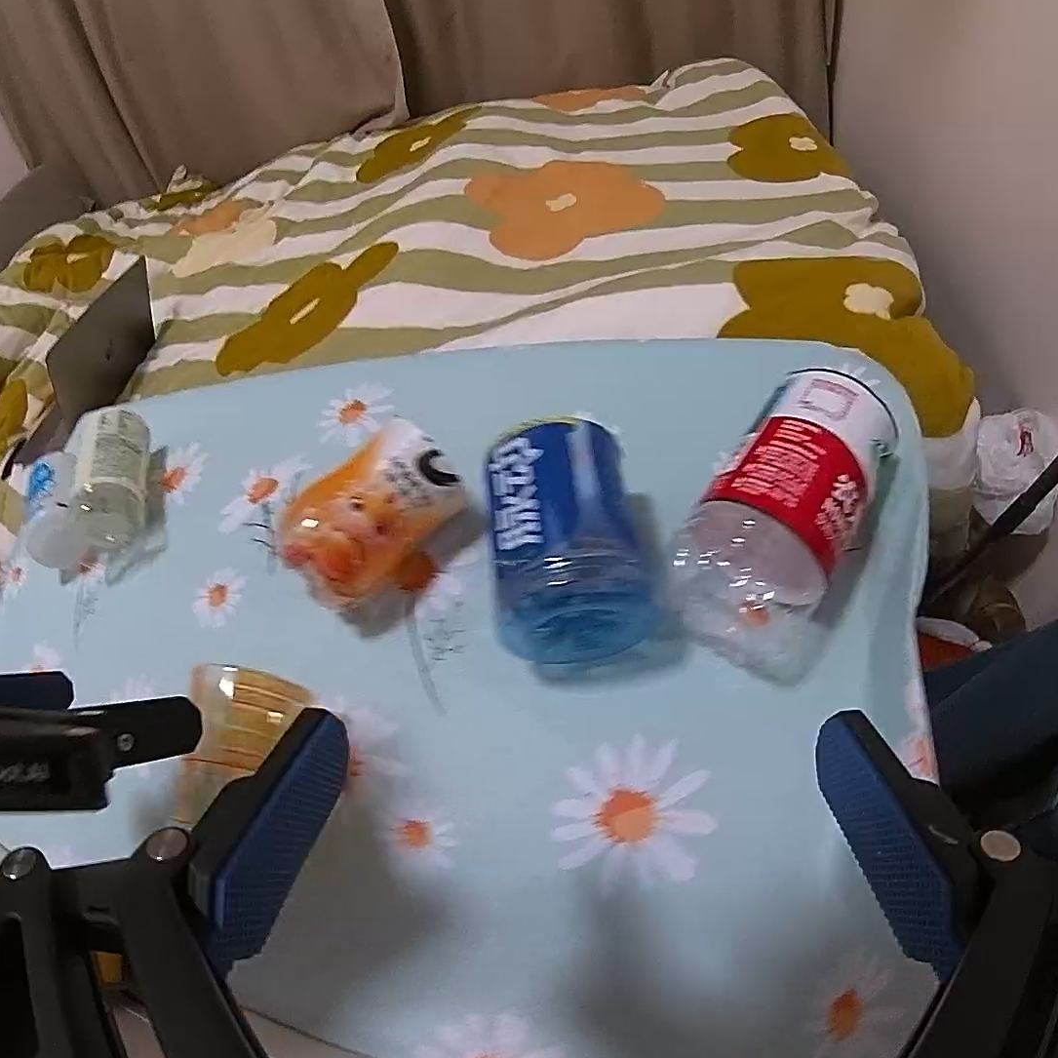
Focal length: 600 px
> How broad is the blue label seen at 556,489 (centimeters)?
5.4
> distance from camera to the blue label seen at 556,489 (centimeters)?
22.9
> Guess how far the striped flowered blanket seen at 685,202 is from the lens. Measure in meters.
0.726
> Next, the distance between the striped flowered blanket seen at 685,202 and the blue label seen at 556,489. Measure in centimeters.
69.9
